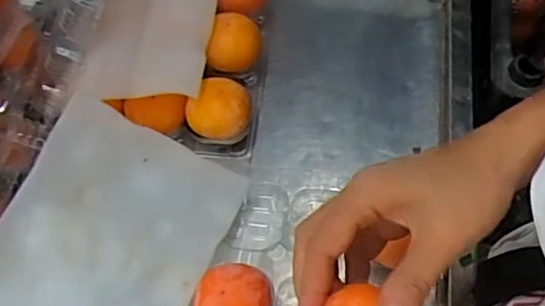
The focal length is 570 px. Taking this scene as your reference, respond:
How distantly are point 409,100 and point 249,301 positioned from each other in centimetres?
23.2

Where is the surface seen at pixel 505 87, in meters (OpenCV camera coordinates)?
(0.173, -0.049, 0.421)

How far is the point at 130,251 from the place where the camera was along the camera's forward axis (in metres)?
0.410

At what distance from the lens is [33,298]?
390 mm

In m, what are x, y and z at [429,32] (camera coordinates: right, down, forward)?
(0.145, -0.111, 0.526)

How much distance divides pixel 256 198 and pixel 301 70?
137 mm

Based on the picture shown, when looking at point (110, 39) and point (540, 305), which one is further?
point (110, 39)

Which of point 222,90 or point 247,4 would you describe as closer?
point 222,90

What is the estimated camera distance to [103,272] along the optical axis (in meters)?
0.403

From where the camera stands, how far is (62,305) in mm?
391

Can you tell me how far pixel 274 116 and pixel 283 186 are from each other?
0.073 m

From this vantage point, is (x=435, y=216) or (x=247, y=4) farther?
(x=247, y=4)

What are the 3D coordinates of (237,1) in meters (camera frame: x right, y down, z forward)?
(-0.032, -0.138, 0.522)

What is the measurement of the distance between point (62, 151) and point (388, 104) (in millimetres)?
272

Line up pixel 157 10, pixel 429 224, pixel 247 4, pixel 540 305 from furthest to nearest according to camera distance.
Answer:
pixel 247 4 > pixel 157 10 > pixel 540 305 > pixel 429 224

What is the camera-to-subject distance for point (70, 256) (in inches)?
15.95

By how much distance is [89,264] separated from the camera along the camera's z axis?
405mm

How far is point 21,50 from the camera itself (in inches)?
18.07

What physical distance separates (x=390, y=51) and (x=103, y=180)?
281mm

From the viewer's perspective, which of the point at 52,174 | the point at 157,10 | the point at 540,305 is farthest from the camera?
the point at 157,10

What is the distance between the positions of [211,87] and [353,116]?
0.414ft

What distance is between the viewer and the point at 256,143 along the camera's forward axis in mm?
487

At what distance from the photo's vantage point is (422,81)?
0.507 meters
